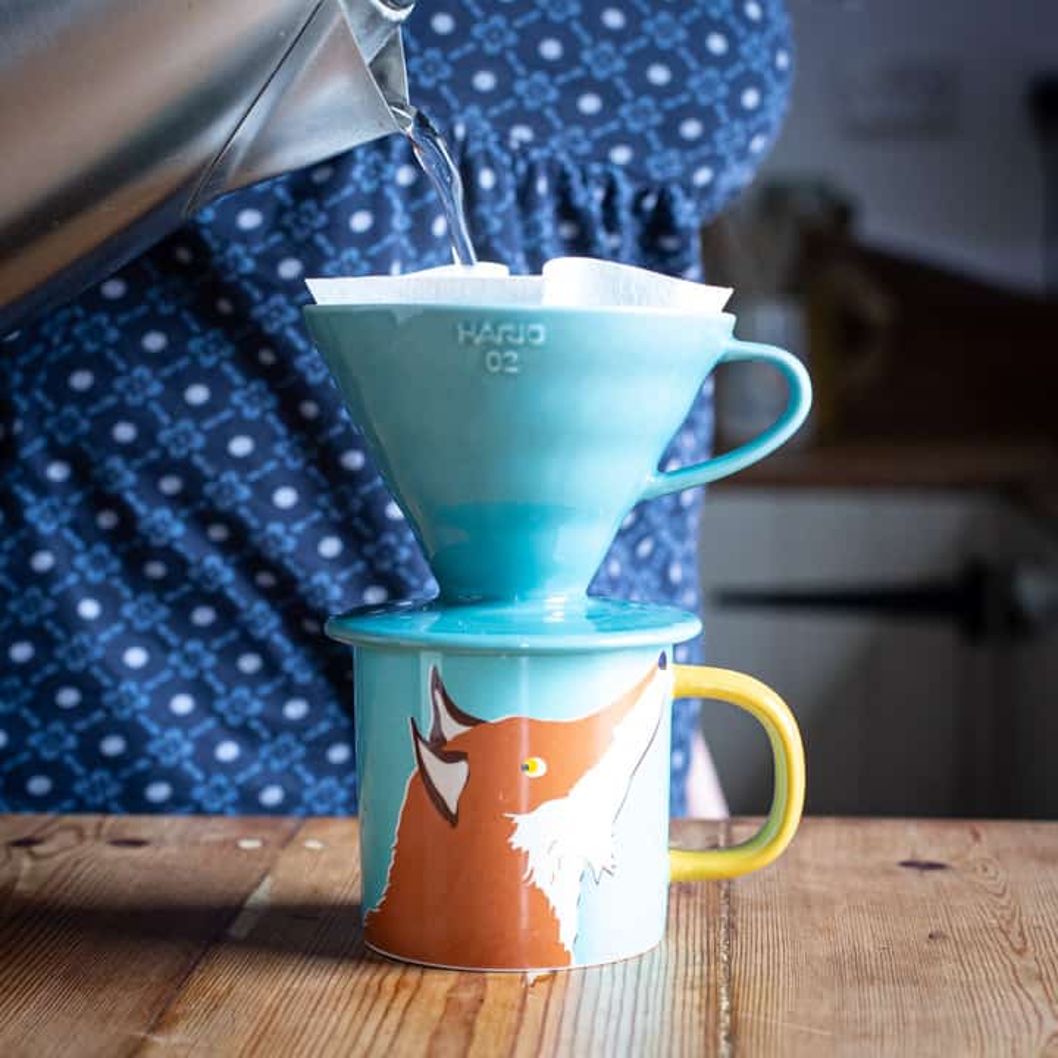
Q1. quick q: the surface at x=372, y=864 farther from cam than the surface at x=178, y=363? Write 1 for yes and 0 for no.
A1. 0

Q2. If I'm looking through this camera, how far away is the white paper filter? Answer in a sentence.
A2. The z-distance from the camera to the white paper filter is 69.6cm.

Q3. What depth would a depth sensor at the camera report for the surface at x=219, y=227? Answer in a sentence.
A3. The depth at the surface at x=219, y=227 is 93.4cm.

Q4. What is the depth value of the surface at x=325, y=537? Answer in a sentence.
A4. The image puts the surface at x=325, y=537 at a depth of 96.6cm.

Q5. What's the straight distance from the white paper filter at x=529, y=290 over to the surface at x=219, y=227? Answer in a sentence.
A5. The white paper filter at x=529, y=290 and the surface at x=219, y=227 sit about 26.6cm from each other.

